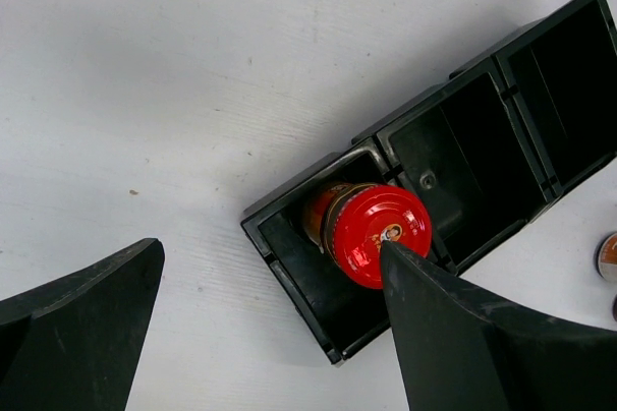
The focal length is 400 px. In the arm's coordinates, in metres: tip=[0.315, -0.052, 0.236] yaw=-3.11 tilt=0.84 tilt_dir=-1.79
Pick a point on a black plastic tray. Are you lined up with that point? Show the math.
Black plastic tray: at (498, 140)
Going straight down, the gripper lands at: (215, 202)
Gap right in the picture ~ 0.245 m
Gap up in the picture ~ 0.056 m
Picture right, in the arm's axes = (cos(yaw), sin(yaw)) = (cos(-3.11), sin(-3.11)) = (-1.000, -0.032)
Picture up, in the arm's axes = (-sin(yaw), cos(yaw)) = (0.032, -1.000)
Move = gap right * picture right + gap up * picture up = 0.245 * (-1.000, -0.032) + 0.056 * (0.032, -1.000) = (-0.243, -0.064) m
Goal = tip + move = (0.315, -0.052) + (-0.243, -0.064) = (0.072, -0.116) m
Length of the move = sqrt((-0.243)**2 + (-0.064)**2) = 0.251 m
Lined up (within 0.02 m)? 0.251 >= 0.02, so no
